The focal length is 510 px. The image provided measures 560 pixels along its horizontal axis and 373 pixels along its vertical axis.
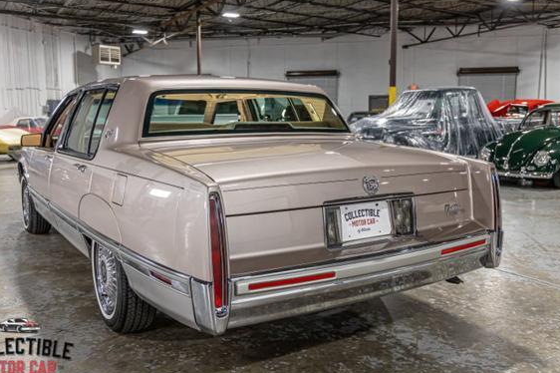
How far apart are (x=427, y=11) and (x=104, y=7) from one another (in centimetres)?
1300

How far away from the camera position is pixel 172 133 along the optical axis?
9.77 feet

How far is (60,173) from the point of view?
11.8ft

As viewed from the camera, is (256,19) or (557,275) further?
(256,19)

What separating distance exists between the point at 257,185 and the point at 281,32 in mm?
23943

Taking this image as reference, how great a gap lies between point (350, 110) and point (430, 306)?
2301 cm

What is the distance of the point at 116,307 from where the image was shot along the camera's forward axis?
2.80m

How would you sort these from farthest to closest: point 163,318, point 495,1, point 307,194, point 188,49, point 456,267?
point 188,49 > point 495,1 > point 163,318 > point 456,267 > point 307,194

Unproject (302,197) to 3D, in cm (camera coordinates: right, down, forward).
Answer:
(10, 5, 220)

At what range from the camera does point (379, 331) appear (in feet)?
9.75

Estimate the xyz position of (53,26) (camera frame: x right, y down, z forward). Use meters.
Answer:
(-10.03, -7.08, 22.45)

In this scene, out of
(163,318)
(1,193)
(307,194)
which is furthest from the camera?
(1,193)

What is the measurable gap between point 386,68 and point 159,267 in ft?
79.6

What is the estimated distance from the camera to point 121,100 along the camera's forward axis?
3032 millimetres

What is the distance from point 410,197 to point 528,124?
856 centimetres

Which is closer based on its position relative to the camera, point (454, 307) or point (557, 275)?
point (454, 307)

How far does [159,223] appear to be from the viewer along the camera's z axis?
221 centimetres

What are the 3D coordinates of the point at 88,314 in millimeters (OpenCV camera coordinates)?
(-1209, 807, 3189)

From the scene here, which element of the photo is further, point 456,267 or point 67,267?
point 67,267

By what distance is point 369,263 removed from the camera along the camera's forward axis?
2.32 meters

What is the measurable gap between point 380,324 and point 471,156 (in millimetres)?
7112

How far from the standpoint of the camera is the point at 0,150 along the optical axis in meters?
13.5

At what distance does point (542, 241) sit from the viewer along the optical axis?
5.09 m
